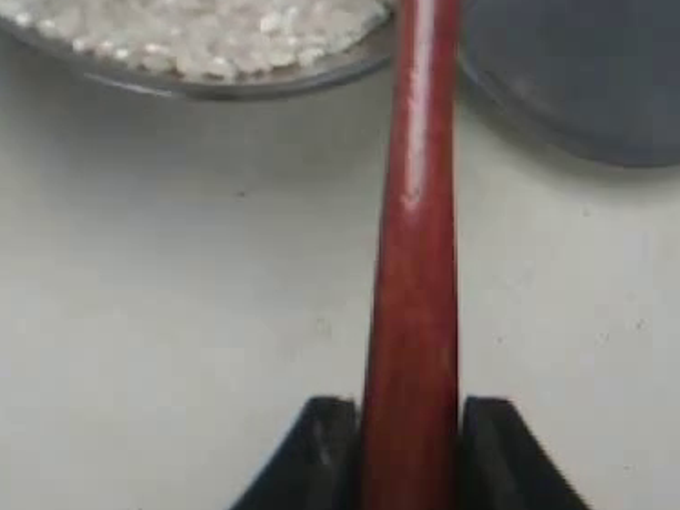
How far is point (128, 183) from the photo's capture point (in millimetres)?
206

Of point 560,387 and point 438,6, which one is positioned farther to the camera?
point 560,387

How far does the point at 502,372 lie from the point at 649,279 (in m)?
0.07

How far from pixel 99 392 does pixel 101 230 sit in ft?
0.12

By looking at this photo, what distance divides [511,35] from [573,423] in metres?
0.13

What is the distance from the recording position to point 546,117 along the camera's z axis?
0.24 meters

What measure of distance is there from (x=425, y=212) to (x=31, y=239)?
0.391ft

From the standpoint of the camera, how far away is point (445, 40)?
0.369ft

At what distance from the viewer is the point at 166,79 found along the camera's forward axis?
0.14 metres

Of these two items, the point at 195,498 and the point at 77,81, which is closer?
the point at 77,81

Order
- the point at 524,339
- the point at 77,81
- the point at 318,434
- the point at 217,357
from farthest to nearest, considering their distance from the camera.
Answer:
the point at 524,339 → the point at 217,357 → the point at 77,81 → the point at 318,434

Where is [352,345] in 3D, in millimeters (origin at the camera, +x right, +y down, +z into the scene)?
(4, 24, 243)

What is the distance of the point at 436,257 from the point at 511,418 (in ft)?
0.07

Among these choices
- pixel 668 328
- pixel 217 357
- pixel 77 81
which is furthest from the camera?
pixel 668 328

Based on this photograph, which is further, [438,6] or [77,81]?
[77,81]

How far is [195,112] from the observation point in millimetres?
210

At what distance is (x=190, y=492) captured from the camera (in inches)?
9.03

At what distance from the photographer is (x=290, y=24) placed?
0.15 meters

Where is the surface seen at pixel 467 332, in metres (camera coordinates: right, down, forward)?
(0.037, 0.023, 0.260)

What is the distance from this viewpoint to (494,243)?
0.26m

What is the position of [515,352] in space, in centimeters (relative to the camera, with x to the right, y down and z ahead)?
(5.3, 3.0, 27.0)

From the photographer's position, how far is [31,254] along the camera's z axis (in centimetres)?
20.0

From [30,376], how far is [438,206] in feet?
0.42
